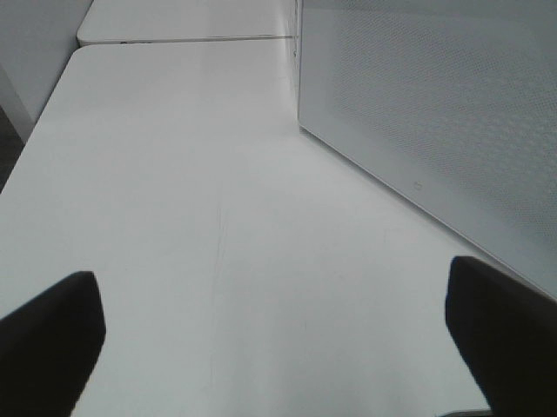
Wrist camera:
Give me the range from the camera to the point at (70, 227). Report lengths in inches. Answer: Roughly 18.1 inches.
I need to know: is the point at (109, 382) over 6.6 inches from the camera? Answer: Yes
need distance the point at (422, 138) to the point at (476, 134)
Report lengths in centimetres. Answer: Around 5.5 centimetres.
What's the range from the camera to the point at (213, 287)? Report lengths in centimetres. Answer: 40.8 centimetres or so.
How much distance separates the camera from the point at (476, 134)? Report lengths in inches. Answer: Estimated at 14.2 inches.
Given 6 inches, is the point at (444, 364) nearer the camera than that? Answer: No
